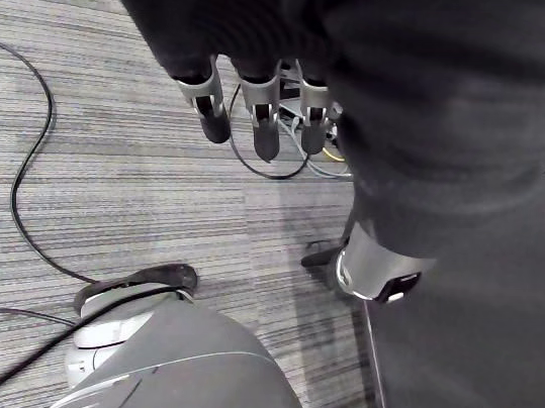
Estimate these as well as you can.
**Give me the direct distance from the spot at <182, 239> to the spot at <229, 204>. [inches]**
Looks like 5 in.

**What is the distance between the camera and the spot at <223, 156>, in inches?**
I'd say 27 in.

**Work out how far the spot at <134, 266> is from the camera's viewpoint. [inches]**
It's about 24 in away.

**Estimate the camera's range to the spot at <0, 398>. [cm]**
Approximately 52 cm.

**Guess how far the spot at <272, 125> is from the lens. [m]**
0.19 m from the camera.

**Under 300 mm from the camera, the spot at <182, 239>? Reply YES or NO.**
NO

